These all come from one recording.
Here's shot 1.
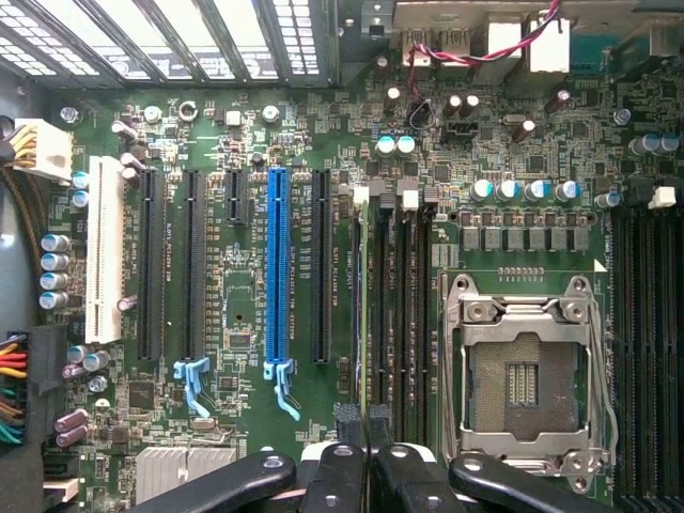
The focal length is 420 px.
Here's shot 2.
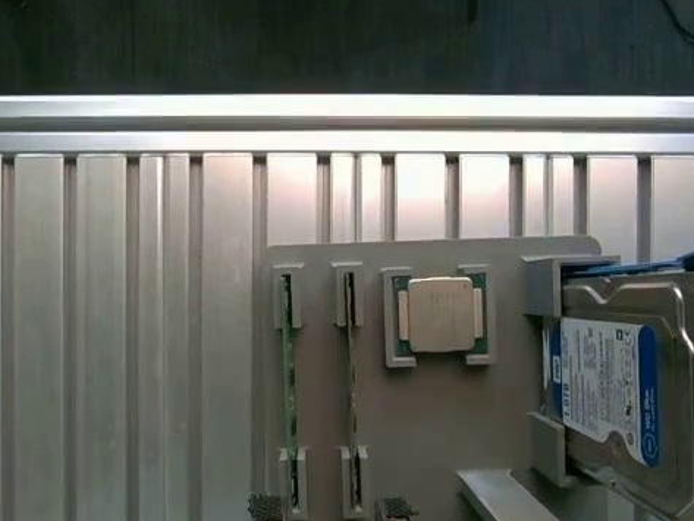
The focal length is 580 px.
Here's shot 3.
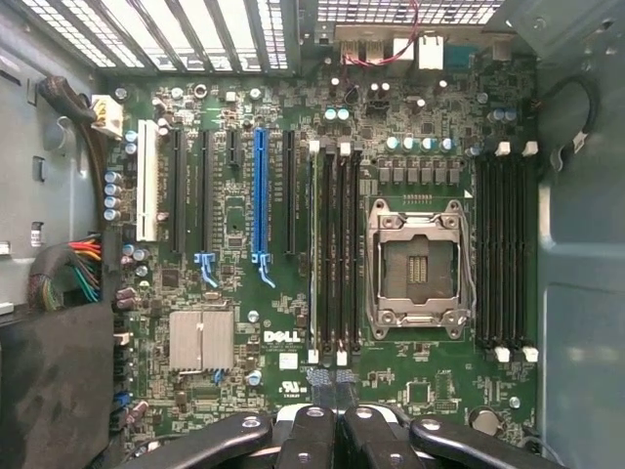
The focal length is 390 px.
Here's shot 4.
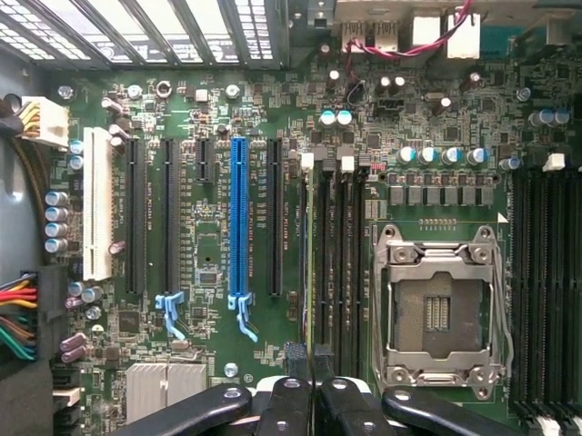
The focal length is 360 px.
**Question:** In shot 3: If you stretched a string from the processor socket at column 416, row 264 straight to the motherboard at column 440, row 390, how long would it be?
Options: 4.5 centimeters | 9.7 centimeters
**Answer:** 9.7 centimeters

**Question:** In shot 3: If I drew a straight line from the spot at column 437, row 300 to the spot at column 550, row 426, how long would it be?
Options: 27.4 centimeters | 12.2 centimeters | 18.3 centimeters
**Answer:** 12.2 centimeters

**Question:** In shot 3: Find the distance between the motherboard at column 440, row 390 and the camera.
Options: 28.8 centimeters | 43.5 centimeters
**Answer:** 28.8 centimeters

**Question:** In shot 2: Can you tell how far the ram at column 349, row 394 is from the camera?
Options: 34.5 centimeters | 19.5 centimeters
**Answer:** 34.5 centimeters

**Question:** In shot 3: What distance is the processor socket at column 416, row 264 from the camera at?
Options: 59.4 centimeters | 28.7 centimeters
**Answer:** 28.7 centimeters

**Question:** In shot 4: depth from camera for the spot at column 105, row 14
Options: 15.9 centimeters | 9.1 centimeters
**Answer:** 15.9 centimeters

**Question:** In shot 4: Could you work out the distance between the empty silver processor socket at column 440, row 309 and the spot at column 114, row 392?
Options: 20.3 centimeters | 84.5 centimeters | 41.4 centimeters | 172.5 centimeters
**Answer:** 20.3 centimeters

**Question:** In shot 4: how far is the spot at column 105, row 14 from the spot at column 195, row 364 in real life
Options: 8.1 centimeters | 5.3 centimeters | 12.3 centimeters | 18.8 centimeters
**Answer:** 18.8 centimeters

